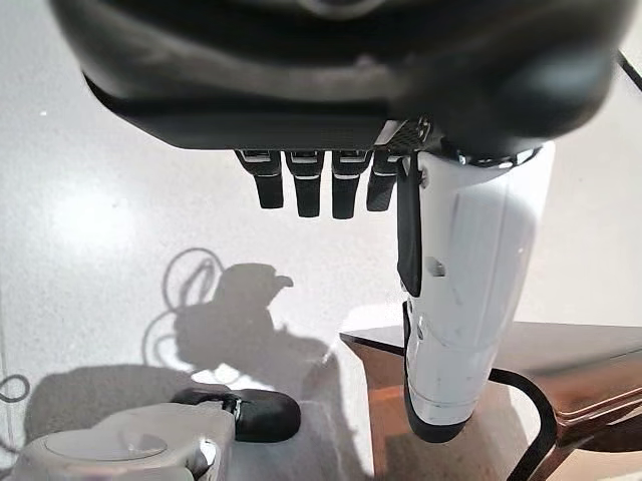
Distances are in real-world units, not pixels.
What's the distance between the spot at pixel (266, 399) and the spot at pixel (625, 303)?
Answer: ~870 millimetres
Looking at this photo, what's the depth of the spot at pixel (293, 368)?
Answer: ~509 millimetres
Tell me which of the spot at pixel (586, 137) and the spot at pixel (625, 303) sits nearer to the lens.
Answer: the spot at pixel (625, 303)
